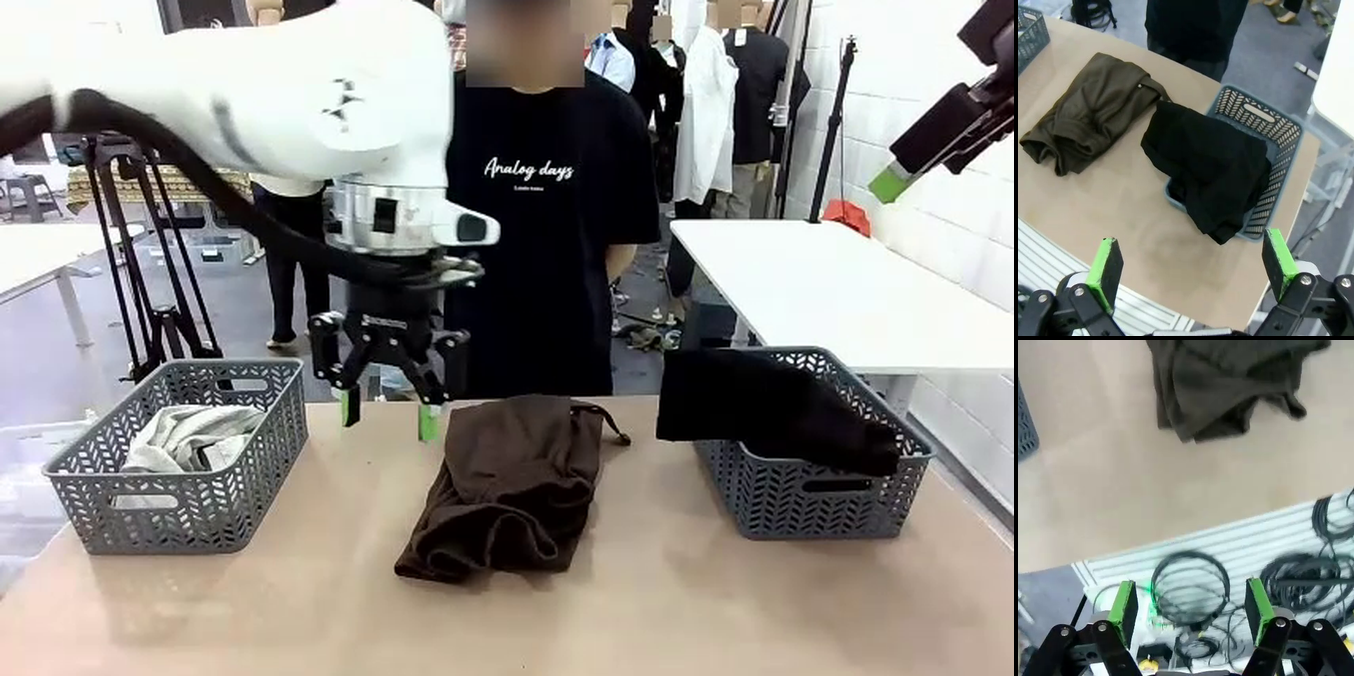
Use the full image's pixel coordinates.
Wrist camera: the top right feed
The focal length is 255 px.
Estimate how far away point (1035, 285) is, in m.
0.608
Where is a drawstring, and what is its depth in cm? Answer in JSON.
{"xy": [1155, 88], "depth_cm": 59.7}
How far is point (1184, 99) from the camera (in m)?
0.674
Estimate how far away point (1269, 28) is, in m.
2.016
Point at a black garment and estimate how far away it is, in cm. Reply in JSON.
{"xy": [1207, 169], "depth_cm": 44.3}
